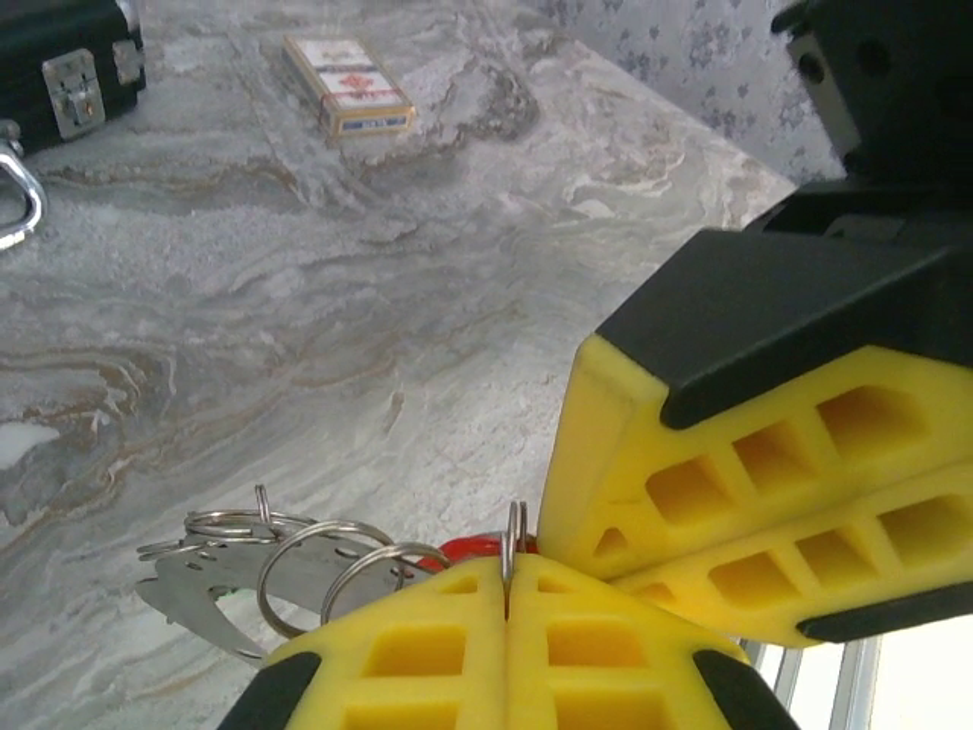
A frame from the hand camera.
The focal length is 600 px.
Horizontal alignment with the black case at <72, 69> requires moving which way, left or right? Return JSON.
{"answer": "left"}

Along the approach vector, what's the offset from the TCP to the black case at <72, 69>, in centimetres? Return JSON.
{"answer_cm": 24.9}

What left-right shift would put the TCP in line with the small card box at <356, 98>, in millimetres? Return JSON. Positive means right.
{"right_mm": -96}

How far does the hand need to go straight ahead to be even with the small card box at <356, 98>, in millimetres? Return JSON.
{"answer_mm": 360}

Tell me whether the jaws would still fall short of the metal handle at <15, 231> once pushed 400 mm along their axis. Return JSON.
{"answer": false}

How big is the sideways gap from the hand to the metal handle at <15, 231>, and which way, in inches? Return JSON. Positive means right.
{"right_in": -8.8}

